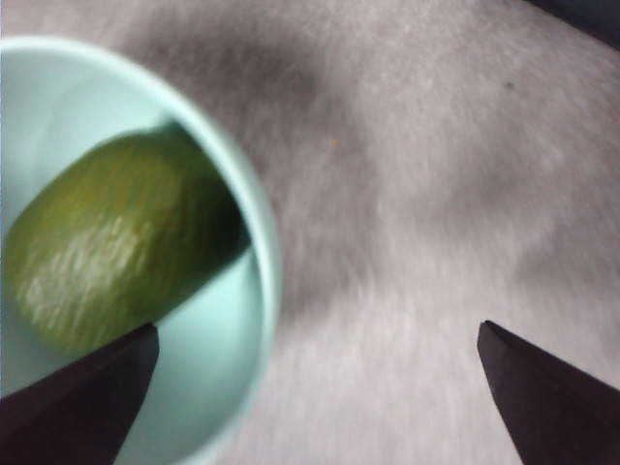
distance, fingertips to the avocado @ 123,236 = 5.9 centimetres.
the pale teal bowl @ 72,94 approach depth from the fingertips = 2.4 centimetres.
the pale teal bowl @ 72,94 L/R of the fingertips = Left.
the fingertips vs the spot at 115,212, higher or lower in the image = Lower.
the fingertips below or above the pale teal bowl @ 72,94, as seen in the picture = Below.
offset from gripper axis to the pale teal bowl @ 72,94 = Left 7.0 centimetres / up 6.3 centimetres.
